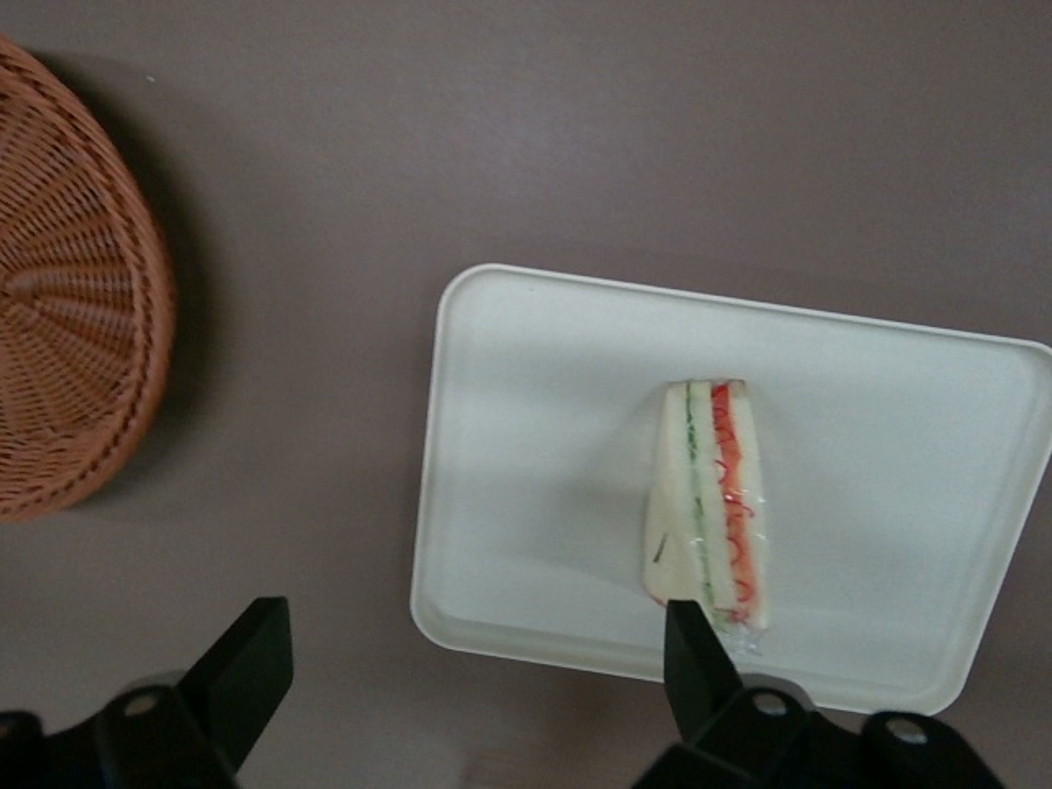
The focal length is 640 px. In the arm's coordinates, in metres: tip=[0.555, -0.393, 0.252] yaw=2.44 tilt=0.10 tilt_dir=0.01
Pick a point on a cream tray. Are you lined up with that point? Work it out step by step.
Cream tray: pixel (543, 428)
Where the gripper would land: (537, 397)
Offset right in the picture ≈ 0.004 m
Offset up in the picture ≈ -0.020 m
Picture right, in the arm's axes = (cos(yaw), sin(yaw)) = (cos(2.44), sin(2.44)) = (-0.764, 0.645)
Picture up, in the arm's axes = (-sin(yaw), cos(yaw)) = (-0.645, -0.764)
Move = offset right · picture right + offset up · picture up = 0.004 · (-0.764, 0.645) + (-0.020) · (-0.645, -0.764) = (0.010, 0.018) m
Goal = tip + move = (0.555, -0.393) + (0.010, 0.018) = (0.565, -0.375) m
Distance to move = √(0.010² + 0.018²) = 0.021 m
Lined up (within 0.02 m)? 0.021 ≥ 0.02, so no
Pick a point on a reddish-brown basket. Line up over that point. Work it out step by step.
Reddish-brown basket: pixel (66, 378)
Where the gripper would land: (537, 397)
Offset right in the picture ≈ -0.301 m
Offset up in the picture ≈ 0.014 m
Picture right, in the arm's axes = (cos(yaw), sin(yaw)) = (cos(2.44), sin(2.44)) = (-0.764, 0.645)
Picture up, in the arm's axes = (-sin(yaw), cos(yaw)) = (-0.645, -0.764)
Move = offset right · picture right + offset up · picture up = -0.301 · (-0.764, 0.645) + 0.014 · (-0.645, -0.764) = (0.221, -0.205) m
Goal = tip + move = (0.555, -0.393) + (0.221, -0.205) = (0.776, -0.598) m
Distance to move = √(0.221² + (-0.205)²) = 0.301 m
Already lined up (within 0.02 m)? 0.301 ≥ 0.02, so no
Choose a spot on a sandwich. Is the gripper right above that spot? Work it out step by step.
Sandwich: pixel (715, 502)
Where the gripper would land: (537, 397)
Offset right in the picture ≈ 0.101 m
Offset up in the picture ≈ -0.045 m
Picture right, in the arm's axes = (cos(yaw), sin(yaw)) = (cos(2.44), sin(2.44)) = (-0.764, 0.645)
Picture up, in the arm's axes = (-sin(yaw), cos(yaw)) = (-0.645, -0.764)
Move = offset right · picture right + offset up · picture up = 0.101 · (-0.764, 0.645) + (-0.045) · (-0.645, -0.764) = (-0.048, 0.100) m
Goal = tip + move = (0.555, -0.393) + (-0.048, 0.100) = (0.507, -0.293) m
Distance to move = √((-0.048)² + 0.100²) = 0.111 m
Lined up (within 0.02 m)? 0.111 ≥ 0.02, so no
